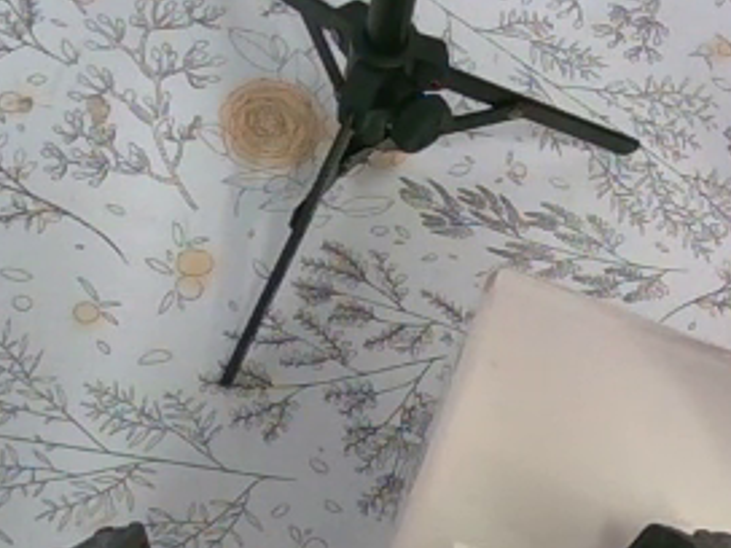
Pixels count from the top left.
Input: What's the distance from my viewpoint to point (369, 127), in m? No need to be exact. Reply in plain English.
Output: Along the camera's viewing axis, point (369, 127) is 0.40 m out.
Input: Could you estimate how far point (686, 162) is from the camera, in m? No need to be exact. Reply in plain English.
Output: Relative to the camera, point (686, 162) sits at a depth of 0.47 m.
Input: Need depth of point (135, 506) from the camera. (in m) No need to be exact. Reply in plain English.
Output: The camera is separated from point (135, 506) by 0.39 m.
